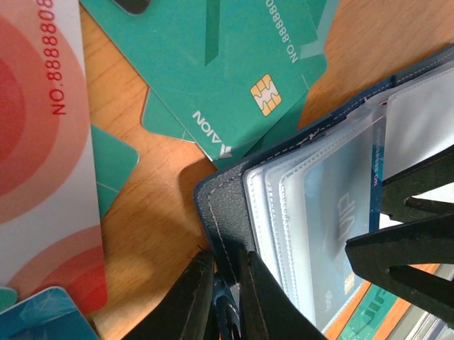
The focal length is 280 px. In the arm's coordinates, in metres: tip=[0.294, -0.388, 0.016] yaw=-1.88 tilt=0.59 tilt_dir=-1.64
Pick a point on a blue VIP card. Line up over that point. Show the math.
Blue VIP card: pixel (50, 315)
Where the gripper would land: (226, 266)
Error right in the picture ≈ -0.052 m
Error up in the picture ≈ 0.003 m
Picture right, in the arm's axes = (cos(yaw), sin(yaw)) = (cos(-1.88), sin(-1.88)) = (-0.304, -0.953)
Picture up, in the arm's axes = (-sin(yaw), cos(yaw)) = (0.953, -0.304)
Move = error right * picture right + error up * picture up = -0.052 * (-0.304, -0.953) + 0.003 * (0.953, -0.304) = (0.019, 0.049) m
Goal = tip + move = (0.294, -0.388) + (0.019, 0.049) = (0.313, -0.339) m
Length of the move = sqrt(0.019^2 + 0.049^2) = 0.053 m
Lined up to begin with (within 0.02 m)? 0.053 >= 0.02, so no
